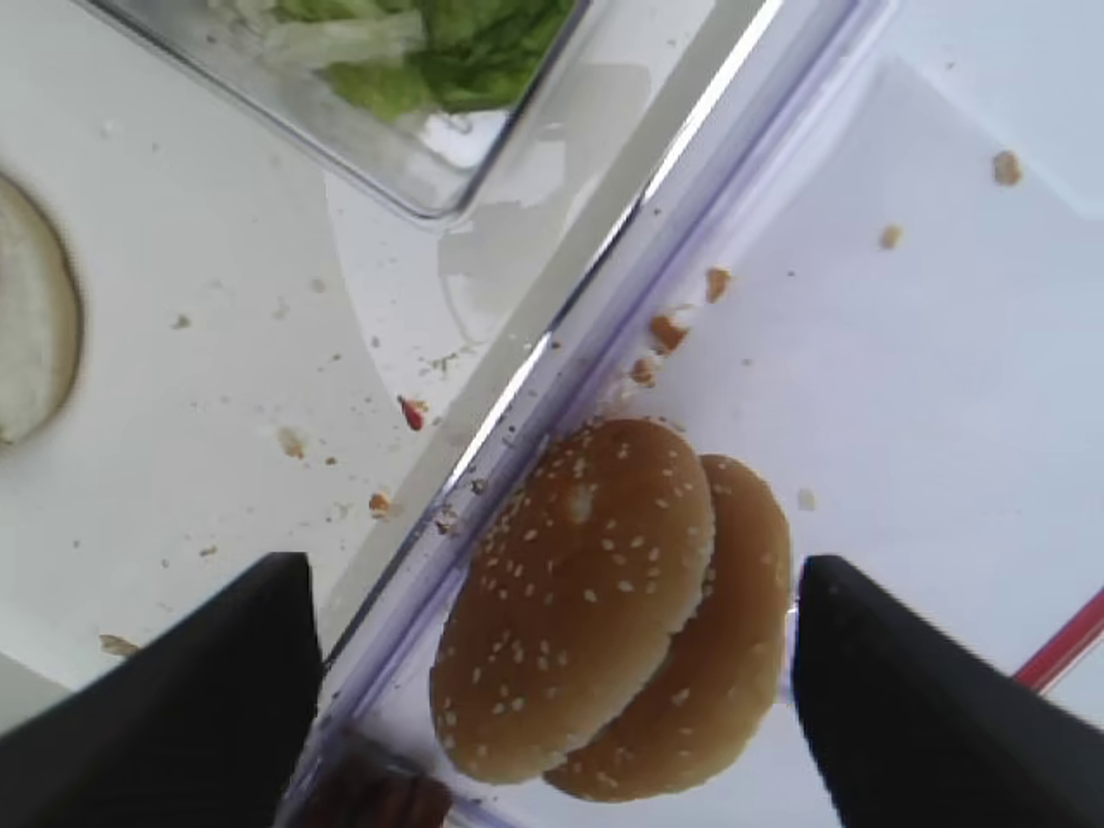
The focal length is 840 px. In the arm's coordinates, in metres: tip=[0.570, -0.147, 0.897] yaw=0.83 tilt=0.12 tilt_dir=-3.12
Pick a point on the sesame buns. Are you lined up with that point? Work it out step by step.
Sesame buns: pixel (613, 606)
Going straight down, the gripper lands at: (582, 431)
Offset right in the image ≈ 0.008 m
Offset up in the image ≈ -0.019 m
Image right, in the arm's axes = (cos(yaw), sin(yaw)) = (cos(0.83), sin(0.83)) = (0.675, 0.738)
Image up, in the arm's axes = (-sin(yaw), cos(yaw)) = (-0.738, 0.675)
Move = offset right · image right + offset up · image up = 0.008 · (0.675, 0.738) + (-0.019) · (-0.738, 0.675) = (0.019, -0.007) m
Goal = tip + move = (0.570, -0.147) + (0.019, -0.007) = (0.589, -0.154) m
Length of the move = √(0.019² + (-0.007)²) = 0.02025 m
Lined up (within 0.02 m)? 0.02025 ≥ 0.02, so no
